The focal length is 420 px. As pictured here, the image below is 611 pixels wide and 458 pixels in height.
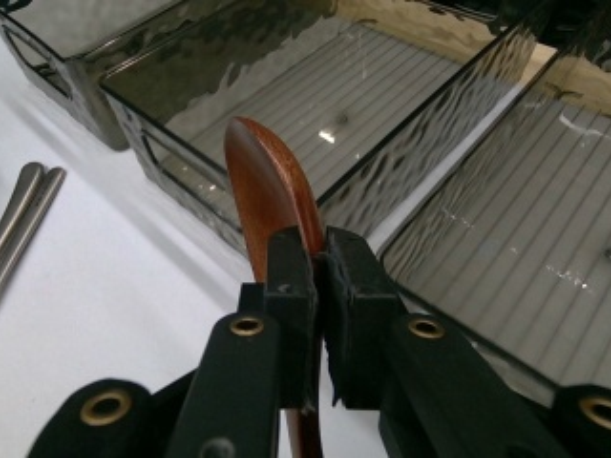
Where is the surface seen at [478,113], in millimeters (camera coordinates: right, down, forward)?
(114, -77, 285)

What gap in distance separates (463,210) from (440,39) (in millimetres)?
171

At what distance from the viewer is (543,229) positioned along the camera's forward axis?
248 mm

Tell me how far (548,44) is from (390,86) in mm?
112

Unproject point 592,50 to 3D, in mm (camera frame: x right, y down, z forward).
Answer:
(188, -118, 289)

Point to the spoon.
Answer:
[268, 191]

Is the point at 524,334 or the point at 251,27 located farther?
the point at 251,27

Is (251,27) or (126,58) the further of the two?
(251,27)

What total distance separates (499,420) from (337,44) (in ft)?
1.19

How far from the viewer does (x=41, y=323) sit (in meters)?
0.22

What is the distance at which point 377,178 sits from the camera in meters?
0.20

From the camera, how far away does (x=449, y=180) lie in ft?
0.57

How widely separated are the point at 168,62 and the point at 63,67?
0.209 feet

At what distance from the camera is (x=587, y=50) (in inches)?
11.43

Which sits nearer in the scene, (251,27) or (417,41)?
(251,27)

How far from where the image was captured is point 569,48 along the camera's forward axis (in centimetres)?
24.1

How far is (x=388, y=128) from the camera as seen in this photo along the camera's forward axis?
0.30 meters

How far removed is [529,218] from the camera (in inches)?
9.95
